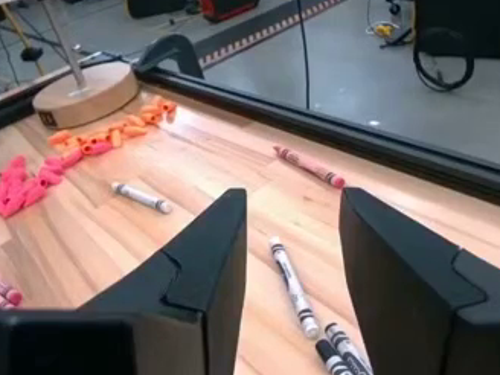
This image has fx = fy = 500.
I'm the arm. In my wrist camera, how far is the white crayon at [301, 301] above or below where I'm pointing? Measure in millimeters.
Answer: 144 millimeters down
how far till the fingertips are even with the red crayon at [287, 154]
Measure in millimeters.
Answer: roughly 307 millimeters
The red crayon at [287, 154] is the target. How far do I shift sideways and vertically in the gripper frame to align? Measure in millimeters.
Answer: 22 millimeters right; 127 millimeters down
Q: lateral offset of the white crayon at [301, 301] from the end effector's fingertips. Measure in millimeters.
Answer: 19 millimeters right
